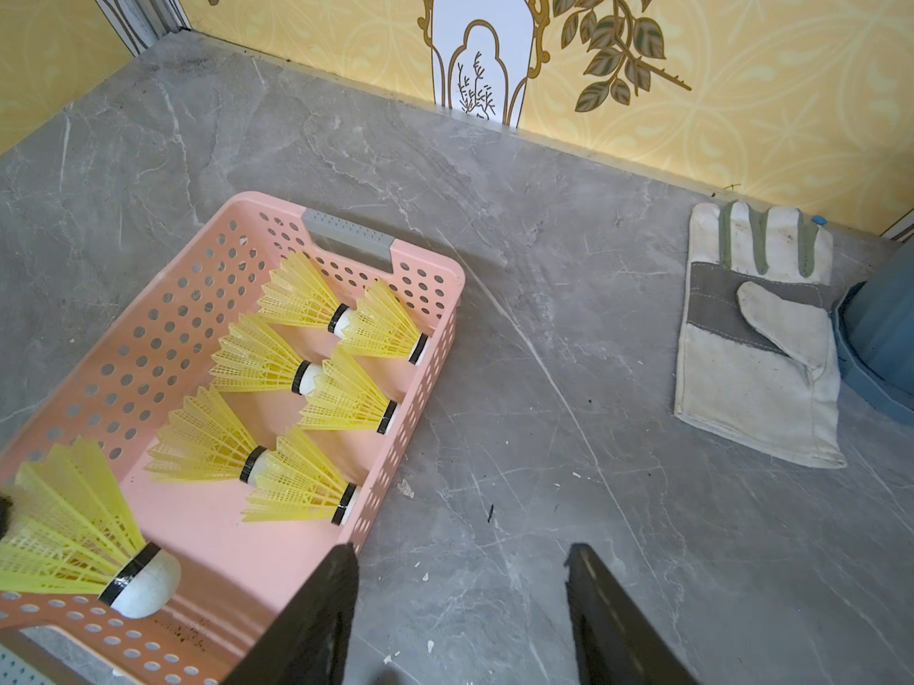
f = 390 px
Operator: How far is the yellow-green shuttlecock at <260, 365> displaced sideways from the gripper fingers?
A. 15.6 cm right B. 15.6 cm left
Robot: B.
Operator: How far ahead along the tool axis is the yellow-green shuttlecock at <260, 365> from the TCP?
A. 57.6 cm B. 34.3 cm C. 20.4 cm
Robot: C.
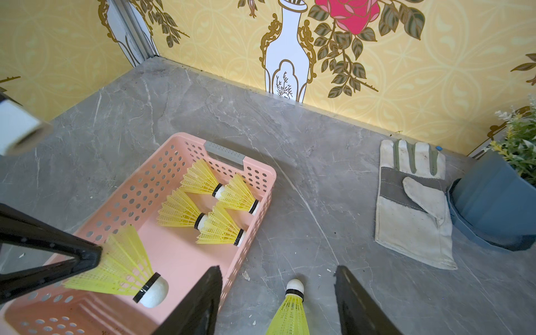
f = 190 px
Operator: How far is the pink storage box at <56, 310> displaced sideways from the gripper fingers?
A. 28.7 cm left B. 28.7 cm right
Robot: A.
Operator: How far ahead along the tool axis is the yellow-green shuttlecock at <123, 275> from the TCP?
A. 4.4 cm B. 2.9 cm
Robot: A.
